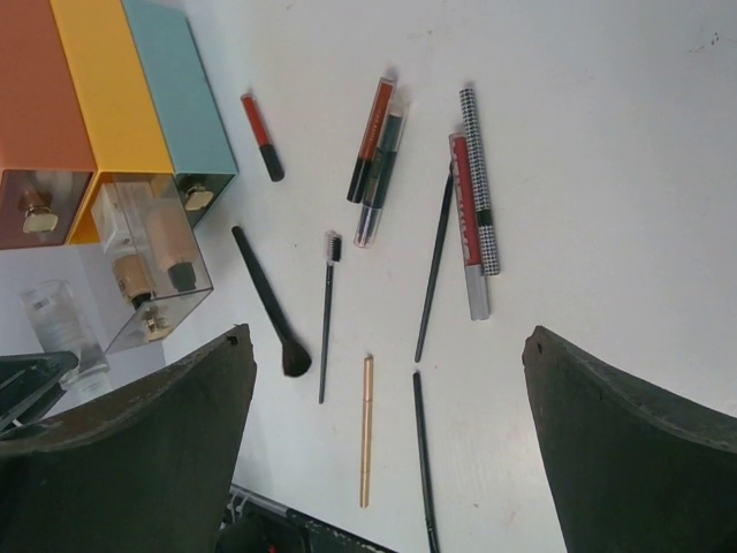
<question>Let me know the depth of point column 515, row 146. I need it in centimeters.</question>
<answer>31.8</answer>
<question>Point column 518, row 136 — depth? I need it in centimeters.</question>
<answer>31.5</answer>
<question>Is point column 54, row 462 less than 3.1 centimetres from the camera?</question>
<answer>No</answer>
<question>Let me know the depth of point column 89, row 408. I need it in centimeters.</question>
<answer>8.9</answer>
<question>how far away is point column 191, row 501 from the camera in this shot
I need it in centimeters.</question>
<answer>10.3</answer>
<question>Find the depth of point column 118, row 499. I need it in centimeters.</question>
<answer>7.6</answer>
